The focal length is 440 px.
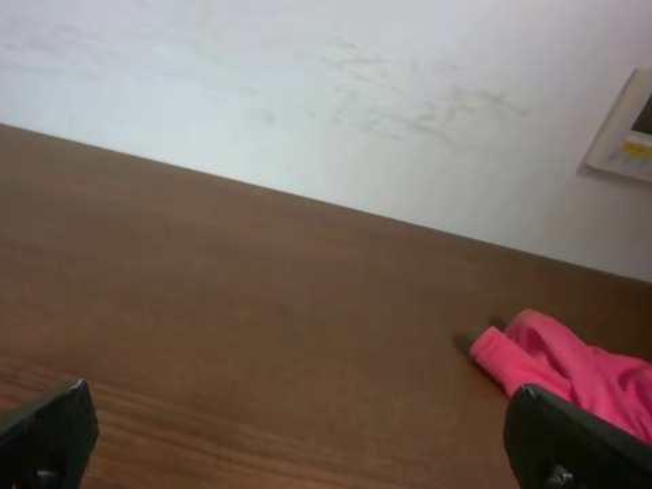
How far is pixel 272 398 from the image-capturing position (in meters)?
0.31

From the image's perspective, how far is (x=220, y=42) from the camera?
537 millimetres

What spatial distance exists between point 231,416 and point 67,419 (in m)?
0.22

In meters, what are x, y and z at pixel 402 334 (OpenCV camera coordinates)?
(0.070, 0.083, 0.410)

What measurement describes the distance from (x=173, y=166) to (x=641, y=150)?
0.60 m

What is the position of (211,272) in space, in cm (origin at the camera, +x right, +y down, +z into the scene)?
(-11.1, 2.7, 41.9)

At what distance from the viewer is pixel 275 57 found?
0.54m

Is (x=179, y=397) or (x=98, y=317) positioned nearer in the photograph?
(x=179, y=397)

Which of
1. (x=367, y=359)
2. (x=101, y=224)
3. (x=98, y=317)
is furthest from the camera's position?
(x=101, y=224)

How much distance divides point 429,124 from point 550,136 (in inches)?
5.89

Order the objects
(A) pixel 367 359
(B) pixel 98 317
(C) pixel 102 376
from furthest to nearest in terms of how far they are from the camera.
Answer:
(A) pixel 367 359 > (B) pixel 98 317 > (C) pixel 102 376

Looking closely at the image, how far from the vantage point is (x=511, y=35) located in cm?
51.2

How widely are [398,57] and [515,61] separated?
0.443ft

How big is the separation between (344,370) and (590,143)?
17.39 inches

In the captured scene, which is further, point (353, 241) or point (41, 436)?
point (353, 241)

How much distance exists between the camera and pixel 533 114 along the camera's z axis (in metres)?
0.55

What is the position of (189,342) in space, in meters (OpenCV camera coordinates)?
(-0.105, 0.076, 0.333)

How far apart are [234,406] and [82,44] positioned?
19.99 inches

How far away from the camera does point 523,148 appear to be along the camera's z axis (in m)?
0.57

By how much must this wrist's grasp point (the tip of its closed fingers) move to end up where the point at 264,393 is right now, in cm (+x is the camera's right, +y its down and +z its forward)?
(-3.8, 7.1, 21.6)

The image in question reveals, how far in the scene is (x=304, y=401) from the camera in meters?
0.31

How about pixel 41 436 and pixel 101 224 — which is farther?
pixel 101 224

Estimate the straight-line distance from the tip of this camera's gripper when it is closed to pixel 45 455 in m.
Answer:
0.05

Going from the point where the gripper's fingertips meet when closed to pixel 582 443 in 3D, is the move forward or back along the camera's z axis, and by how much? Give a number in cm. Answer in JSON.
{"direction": "back", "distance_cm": 2.1}

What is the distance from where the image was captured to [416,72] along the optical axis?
1.766ft

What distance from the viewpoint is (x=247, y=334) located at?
1.172ft

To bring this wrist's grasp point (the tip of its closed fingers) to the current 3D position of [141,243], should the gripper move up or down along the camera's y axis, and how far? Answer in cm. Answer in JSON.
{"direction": "up", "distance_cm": 3.5}
